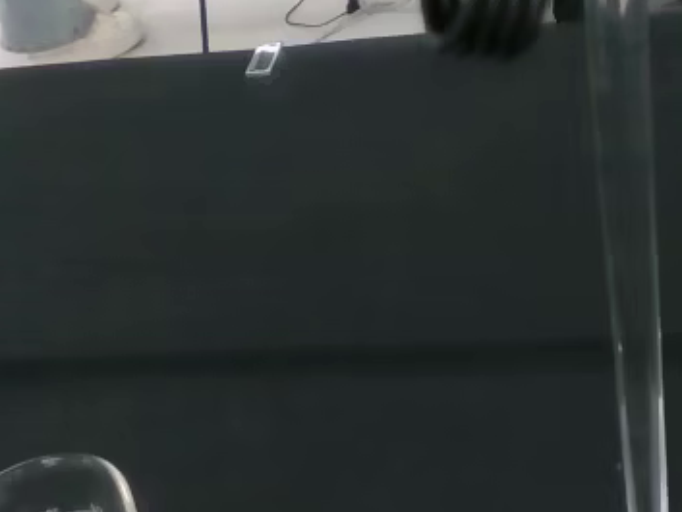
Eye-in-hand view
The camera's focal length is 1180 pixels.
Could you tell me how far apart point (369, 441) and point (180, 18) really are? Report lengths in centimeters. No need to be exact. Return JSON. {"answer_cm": 233}
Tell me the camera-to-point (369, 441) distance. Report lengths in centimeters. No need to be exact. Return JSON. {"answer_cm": 53}
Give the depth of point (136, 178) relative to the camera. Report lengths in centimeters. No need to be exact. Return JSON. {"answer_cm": 75}
